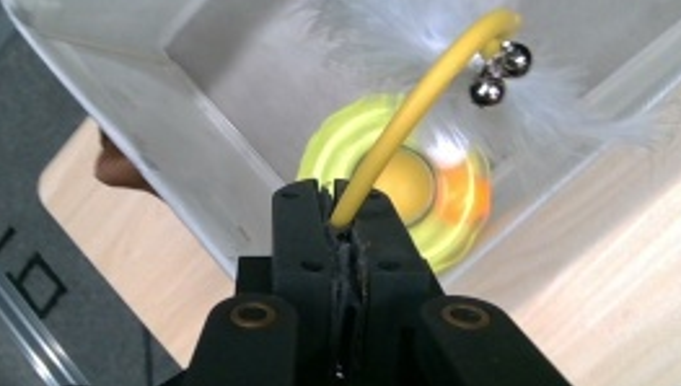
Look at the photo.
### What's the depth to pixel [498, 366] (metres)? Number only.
0.066

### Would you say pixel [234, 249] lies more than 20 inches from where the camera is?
No.

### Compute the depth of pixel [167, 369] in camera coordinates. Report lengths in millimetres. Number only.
1202

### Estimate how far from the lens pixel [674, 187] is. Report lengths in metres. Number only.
0.423

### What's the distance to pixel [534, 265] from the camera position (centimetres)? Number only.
44.3

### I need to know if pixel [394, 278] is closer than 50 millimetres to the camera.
No.

